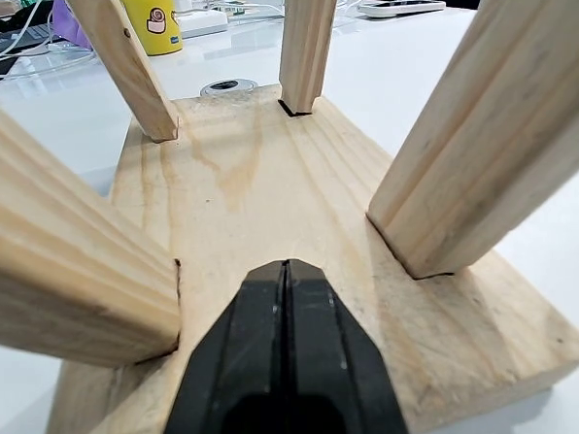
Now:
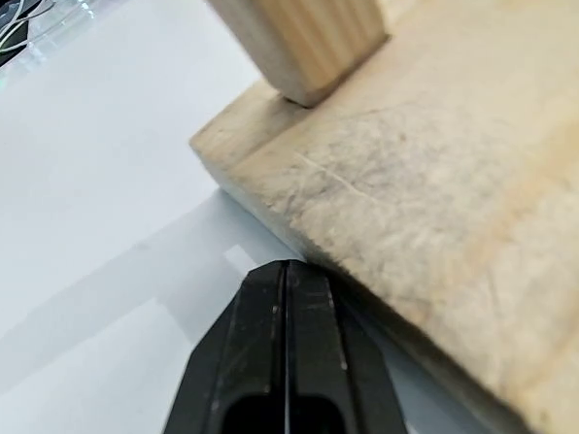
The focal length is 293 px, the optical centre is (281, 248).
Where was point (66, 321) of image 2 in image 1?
out of view
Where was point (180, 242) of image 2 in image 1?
hidden
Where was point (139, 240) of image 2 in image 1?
out of view
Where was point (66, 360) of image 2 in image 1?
out of view
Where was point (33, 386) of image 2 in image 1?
out of view
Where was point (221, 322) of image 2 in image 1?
on the gripper
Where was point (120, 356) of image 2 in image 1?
out of view
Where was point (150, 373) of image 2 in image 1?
out of view
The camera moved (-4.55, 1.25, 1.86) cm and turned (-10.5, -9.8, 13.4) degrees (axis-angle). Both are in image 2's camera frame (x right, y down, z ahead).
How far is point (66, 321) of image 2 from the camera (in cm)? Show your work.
Match in image 1: out of view, so can't triangulate
Estimated depth ≈ 11.9 cm
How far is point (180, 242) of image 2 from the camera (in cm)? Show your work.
Match in image 1: hidden, so can't triangulate
Estimated depth ≈ 12.1 cm
